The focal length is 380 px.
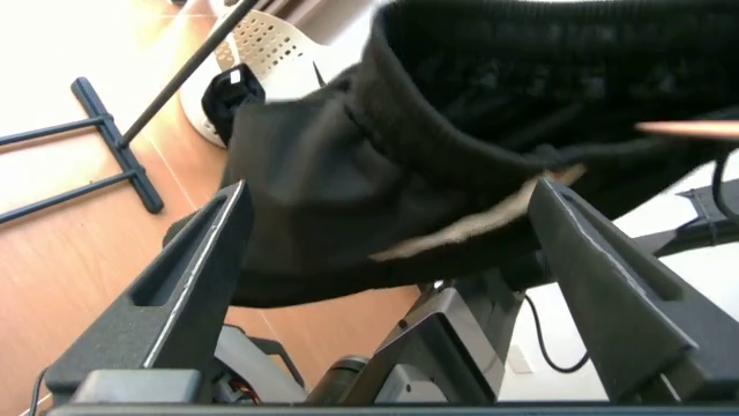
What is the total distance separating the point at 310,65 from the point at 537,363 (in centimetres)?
166.4

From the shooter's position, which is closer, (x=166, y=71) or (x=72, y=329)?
(x=72, y=329)

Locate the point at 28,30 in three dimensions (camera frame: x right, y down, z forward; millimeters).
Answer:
(-870, -462, 956)

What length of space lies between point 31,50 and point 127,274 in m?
0.625

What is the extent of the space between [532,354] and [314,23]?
1.764 meters

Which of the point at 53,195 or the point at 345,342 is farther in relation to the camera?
the point at 345,342

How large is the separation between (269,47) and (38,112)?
68.2 centimetres

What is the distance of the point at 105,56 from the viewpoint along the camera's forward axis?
42.54 inches

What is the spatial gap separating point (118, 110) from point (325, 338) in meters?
1.001

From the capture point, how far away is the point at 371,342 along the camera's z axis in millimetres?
1533

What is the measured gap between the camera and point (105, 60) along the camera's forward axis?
3.534 feet

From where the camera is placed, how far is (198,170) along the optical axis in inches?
47.01

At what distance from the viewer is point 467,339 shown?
1.524 feet

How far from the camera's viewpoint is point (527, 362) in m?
1.809

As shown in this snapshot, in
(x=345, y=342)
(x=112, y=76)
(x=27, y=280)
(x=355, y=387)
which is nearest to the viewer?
(x=355, y=387)

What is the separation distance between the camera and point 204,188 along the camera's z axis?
3.903ft

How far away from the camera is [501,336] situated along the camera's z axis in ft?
1.737

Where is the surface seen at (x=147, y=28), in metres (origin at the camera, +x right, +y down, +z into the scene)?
(-0.712, -0.593, 1.208)

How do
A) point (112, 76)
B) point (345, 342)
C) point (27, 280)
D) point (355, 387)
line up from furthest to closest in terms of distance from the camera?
point (345, 342) > point (112, 76) > point (27, 280) > point (355, 387)

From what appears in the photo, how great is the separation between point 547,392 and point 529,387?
0.285 ft

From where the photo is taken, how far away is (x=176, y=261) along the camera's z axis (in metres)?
0.113

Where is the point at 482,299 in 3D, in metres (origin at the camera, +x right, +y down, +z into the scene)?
(0.165, 0.127, 0.523)

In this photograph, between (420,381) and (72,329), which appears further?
(72,329)
